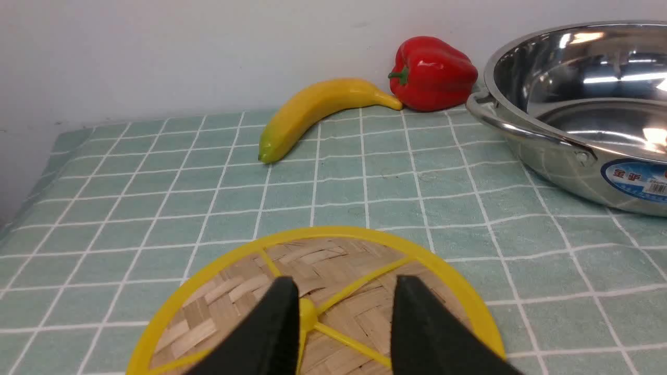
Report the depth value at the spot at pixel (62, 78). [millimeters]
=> 556 mm.
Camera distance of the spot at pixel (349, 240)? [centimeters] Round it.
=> 34 cm.
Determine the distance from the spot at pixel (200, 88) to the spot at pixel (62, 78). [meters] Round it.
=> 0.16 m.
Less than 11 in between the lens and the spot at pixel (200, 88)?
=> No.
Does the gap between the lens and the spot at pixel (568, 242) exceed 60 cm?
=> No.
